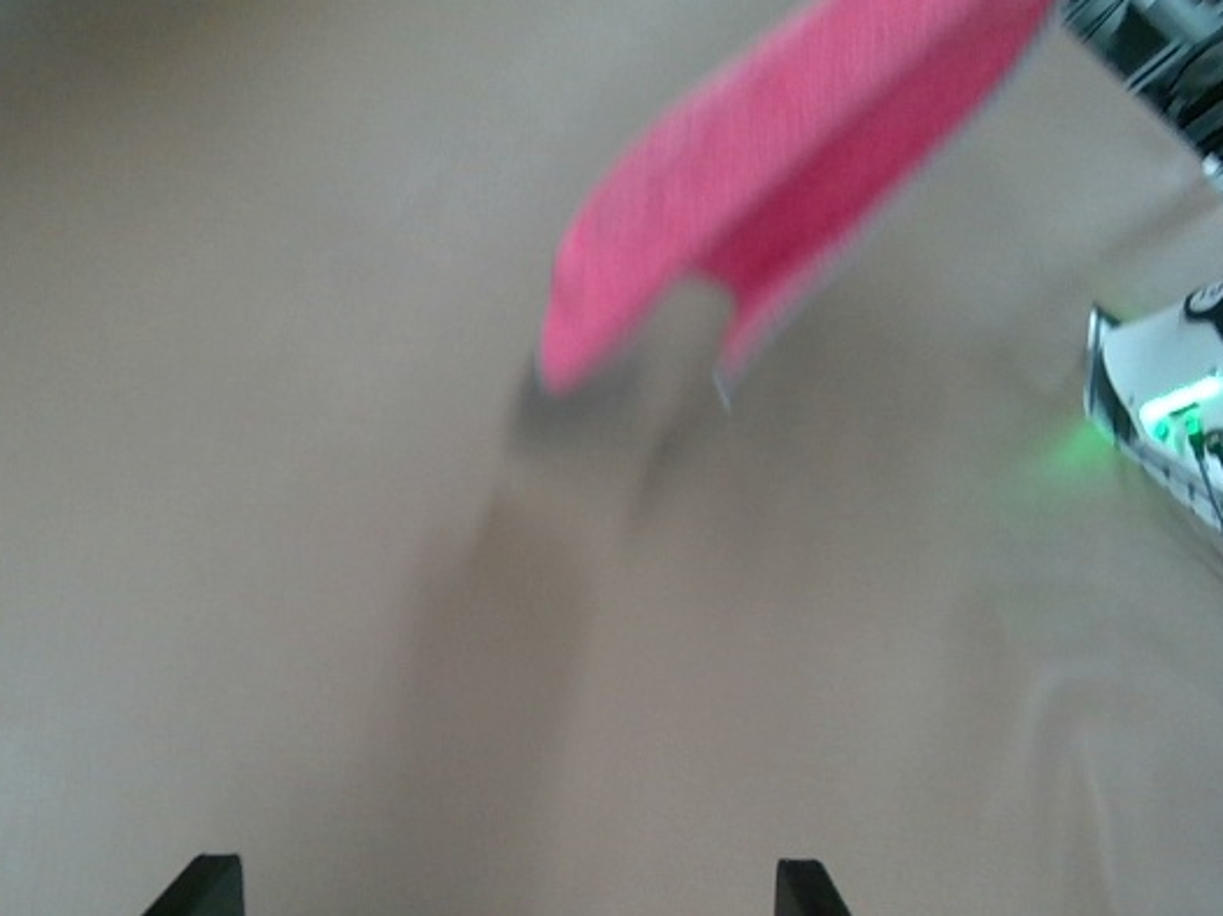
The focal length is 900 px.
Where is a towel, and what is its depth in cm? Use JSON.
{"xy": [761, 173], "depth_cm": 40.6}
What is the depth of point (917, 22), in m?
0.360
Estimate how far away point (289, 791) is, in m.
0.430
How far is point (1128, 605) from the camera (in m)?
0.815
